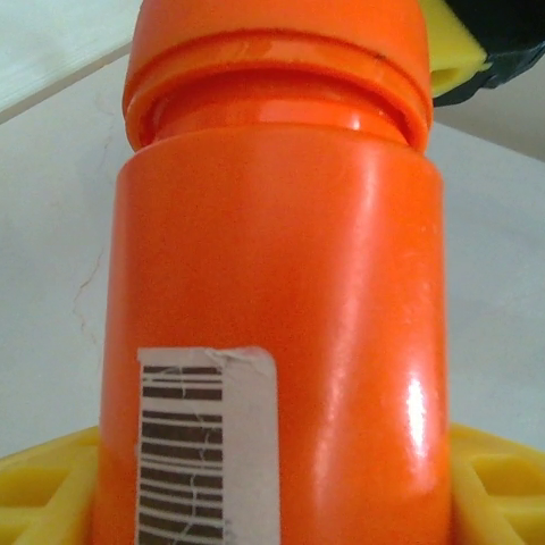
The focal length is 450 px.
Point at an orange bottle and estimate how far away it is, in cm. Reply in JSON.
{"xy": [279, 204], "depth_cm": 5.5}
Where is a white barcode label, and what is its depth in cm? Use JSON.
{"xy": [209, 428], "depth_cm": 5.3}
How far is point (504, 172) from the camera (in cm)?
53.4
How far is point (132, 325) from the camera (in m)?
0.061
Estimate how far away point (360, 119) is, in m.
0.063
